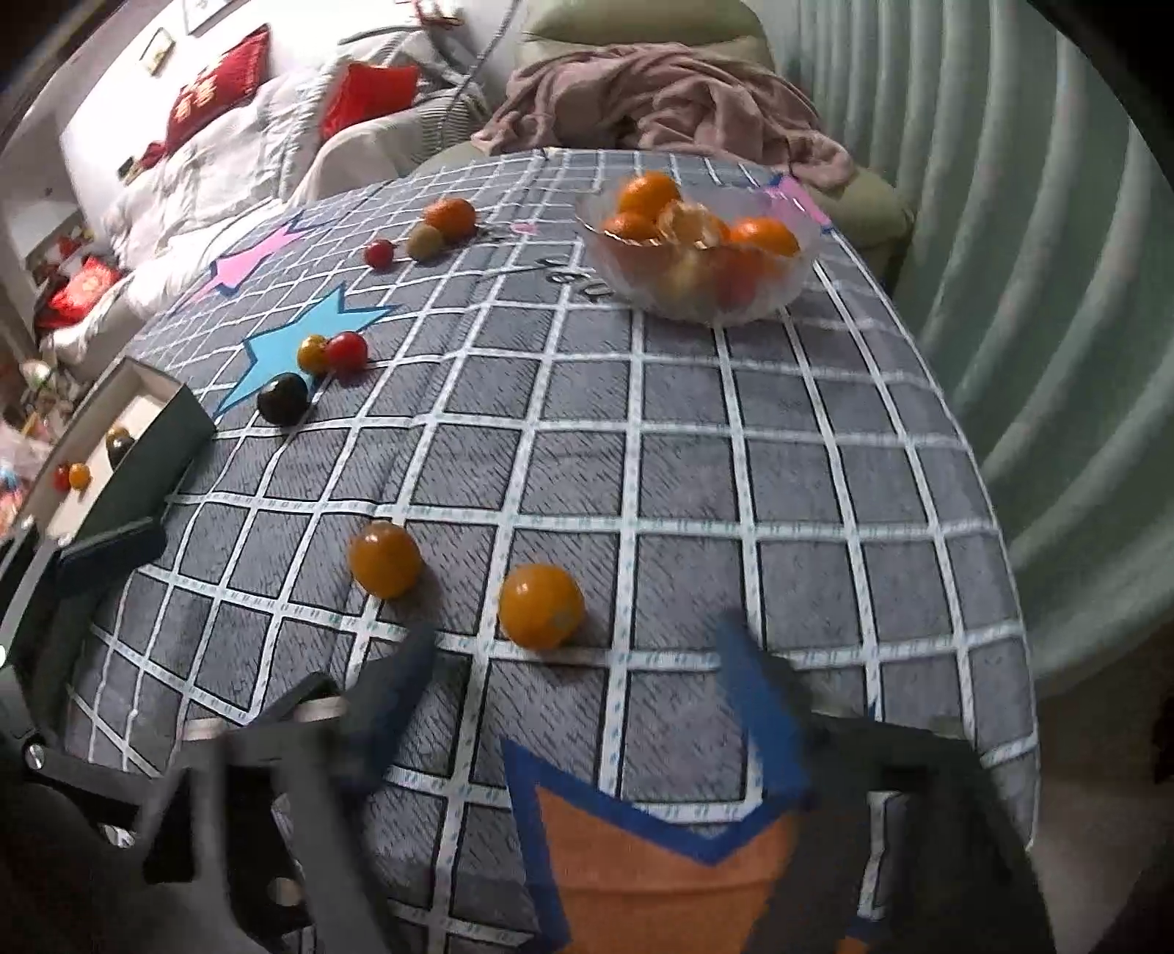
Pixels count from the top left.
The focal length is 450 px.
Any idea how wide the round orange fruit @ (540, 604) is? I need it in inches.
0.9 inches

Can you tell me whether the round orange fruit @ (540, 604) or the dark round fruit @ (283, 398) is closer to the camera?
the round orange fruit

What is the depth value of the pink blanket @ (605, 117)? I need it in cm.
62.7 centimetres

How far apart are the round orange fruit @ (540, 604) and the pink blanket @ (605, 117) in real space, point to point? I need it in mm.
916 millimetres

